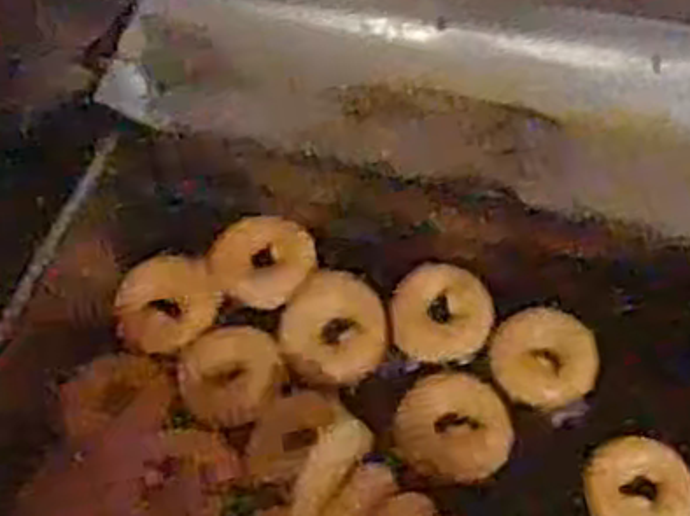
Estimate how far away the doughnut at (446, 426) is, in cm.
88.7
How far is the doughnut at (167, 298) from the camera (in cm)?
92.4
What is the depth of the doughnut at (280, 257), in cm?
95.4
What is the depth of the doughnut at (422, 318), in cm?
93.3
